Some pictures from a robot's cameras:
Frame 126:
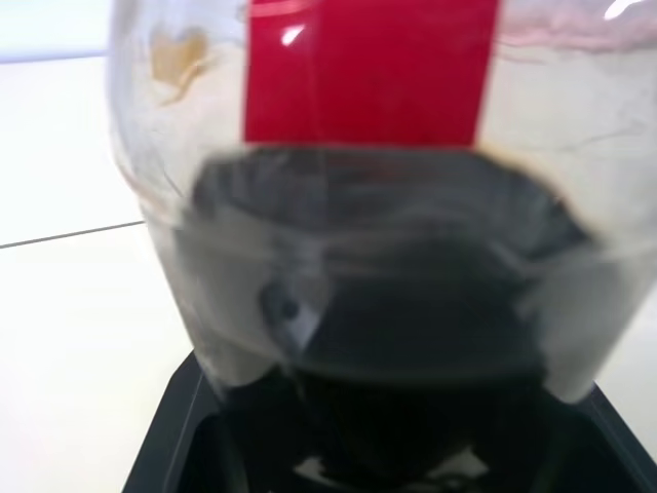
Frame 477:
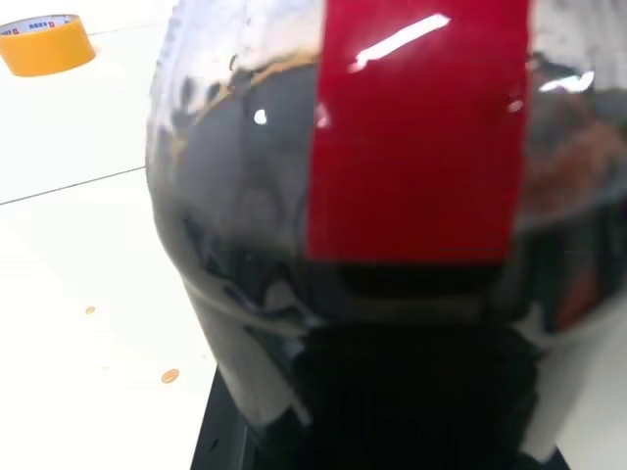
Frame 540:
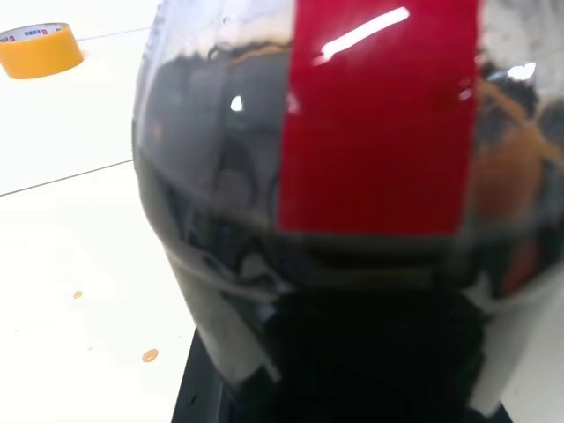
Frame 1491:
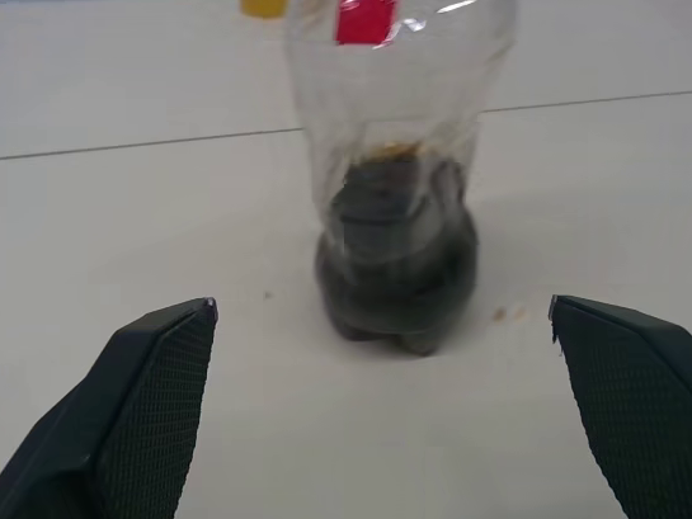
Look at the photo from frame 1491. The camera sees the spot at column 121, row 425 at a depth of 0.06 metres.
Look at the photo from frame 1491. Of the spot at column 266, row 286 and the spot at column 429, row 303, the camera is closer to the spot at column 429, row 303.
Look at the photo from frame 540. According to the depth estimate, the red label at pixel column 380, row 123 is 0.11 metres from the camera.
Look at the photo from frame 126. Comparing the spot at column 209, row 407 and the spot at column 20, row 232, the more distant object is the spot at column 20, row 232.
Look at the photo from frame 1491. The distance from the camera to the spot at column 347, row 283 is 0.17 metres.
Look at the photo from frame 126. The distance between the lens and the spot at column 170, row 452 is 0.06 metres.
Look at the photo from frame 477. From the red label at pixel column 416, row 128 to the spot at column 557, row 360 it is 0.07 metres.
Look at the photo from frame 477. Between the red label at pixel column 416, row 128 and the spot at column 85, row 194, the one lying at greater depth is the spot at column 85, row 194.
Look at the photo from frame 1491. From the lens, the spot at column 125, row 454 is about 0.06 metres away.
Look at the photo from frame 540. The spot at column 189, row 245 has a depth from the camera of 0.11 metres.
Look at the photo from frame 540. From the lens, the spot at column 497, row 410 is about 0.06 metres away.
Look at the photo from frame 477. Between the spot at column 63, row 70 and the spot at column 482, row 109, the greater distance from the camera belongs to the spot at column 63, row 70.
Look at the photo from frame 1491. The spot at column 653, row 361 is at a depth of 0.07 metres.
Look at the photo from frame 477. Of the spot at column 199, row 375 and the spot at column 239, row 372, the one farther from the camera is the spot at column 199, row 375.
